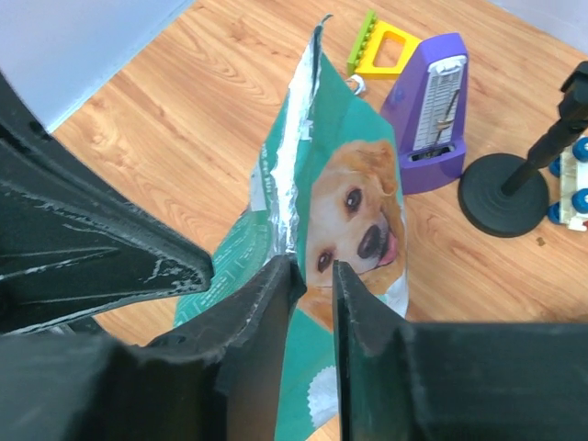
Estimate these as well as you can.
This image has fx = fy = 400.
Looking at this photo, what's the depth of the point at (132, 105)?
about 60.9 centimeters

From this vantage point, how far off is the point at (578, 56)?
about 51.9 centimeters

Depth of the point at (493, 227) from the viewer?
about 45.7 centimeters

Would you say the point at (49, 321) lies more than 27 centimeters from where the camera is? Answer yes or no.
no

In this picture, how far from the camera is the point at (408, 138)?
about 41.9 centimeters

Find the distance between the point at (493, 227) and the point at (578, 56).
about 29.5 centimeters

